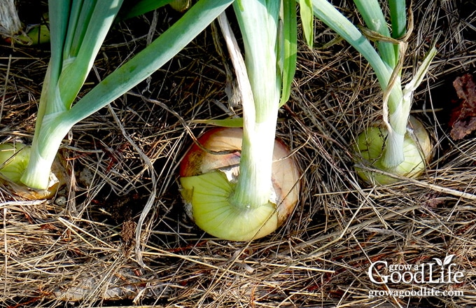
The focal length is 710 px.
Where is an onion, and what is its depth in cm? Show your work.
Position in the image: (220, 183)
Edge pixels: (181, 162), (290, 213)
Span in the image = √((290 - 181)² + (213 - 162)²) = 120 px
True span ≈ 9.3 cm
Depth = focal length · true span / span in the image = 710 · 9.3 / 120 = 55.0 cm
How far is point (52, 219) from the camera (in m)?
0.567
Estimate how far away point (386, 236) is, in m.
0.591
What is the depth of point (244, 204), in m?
0.526
